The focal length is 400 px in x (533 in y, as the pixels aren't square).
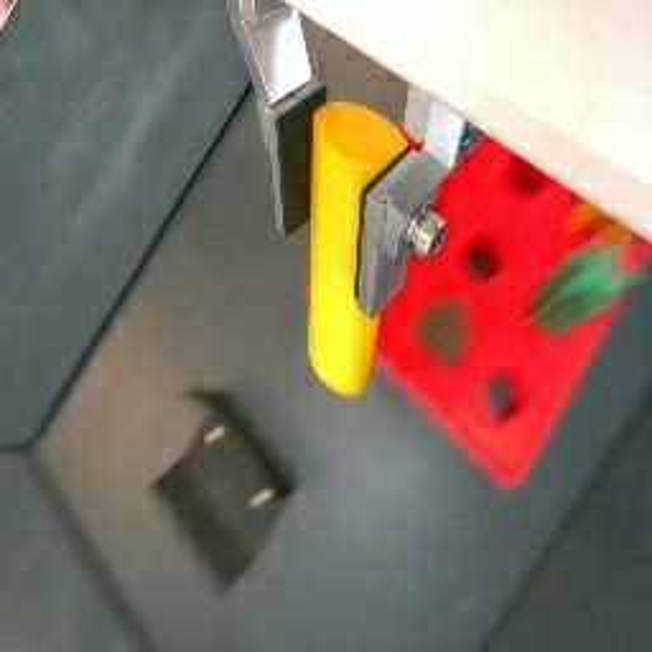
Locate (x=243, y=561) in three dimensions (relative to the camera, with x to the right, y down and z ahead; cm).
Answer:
(-8.0, 18.8, 42.0)

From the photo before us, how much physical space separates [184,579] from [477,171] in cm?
45.1

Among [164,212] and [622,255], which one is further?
[164,212]

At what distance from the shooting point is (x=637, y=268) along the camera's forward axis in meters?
0.34

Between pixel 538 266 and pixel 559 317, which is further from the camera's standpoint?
pixel 538 266

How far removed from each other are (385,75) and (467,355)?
0.27 meters

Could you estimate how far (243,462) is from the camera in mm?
441

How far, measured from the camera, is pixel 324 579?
413 mm

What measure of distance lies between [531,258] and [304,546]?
310mm

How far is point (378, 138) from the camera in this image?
0.412 ft

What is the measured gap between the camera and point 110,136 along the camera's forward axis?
45.5 centimetres

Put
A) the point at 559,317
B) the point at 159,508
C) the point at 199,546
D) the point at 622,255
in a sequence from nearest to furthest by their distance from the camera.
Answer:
the point at 559,317
the point at 622,255
the point at 199,546
the point at 159,508

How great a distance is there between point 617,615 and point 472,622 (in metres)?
0.12

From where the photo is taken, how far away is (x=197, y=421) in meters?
0.47

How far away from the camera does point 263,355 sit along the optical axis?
0.46 metres

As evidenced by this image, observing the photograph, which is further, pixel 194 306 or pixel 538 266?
pixel 194 306

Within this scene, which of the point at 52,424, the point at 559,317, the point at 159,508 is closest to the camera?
the point at 559,317

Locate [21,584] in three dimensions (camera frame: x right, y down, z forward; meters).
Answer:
(-0.333, 0.217, 0.441)

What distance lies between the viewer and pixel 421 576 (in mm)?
392

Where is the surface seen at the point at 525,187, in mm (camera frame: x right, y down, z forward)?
(201, -101, 383)

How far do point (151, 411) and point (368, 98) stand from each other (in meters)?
0.38

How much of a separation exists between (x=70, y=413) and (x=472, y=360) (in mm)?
487

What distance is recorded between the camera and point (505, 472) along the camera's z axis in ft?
1.11
